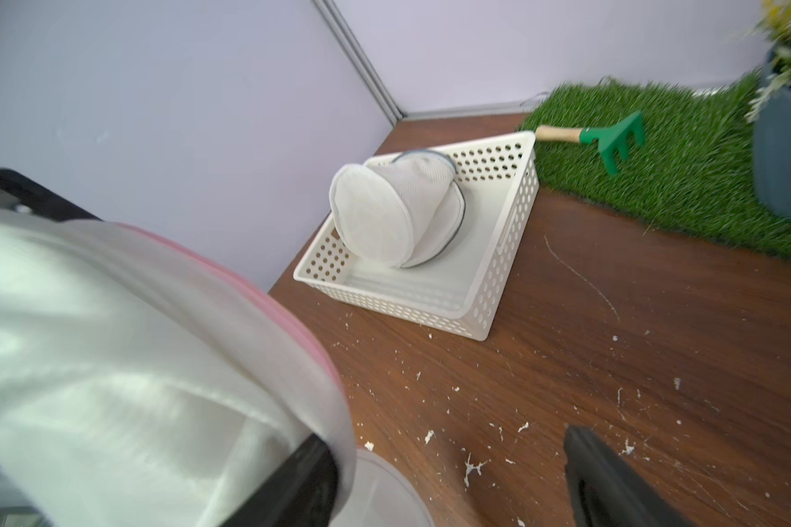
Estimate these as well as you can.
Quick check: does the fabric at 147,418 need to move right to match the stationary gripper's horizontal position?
Yes
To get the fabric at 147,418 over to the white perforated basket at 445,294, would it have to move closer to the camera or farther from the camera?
Farther
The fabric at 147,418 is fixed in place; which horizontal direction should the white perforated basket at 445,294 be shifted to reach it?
Left
